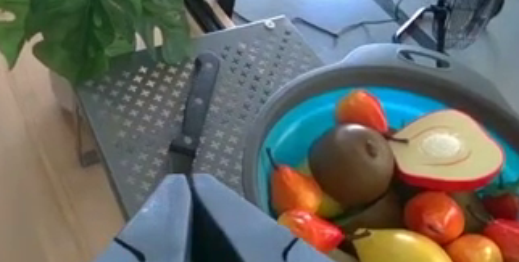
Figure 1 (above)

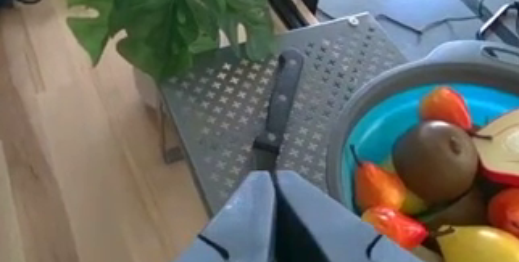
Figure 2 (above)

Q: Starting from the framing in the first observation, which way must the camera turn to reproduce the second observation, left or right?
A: left
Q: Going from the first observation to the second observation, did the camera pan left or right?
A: left
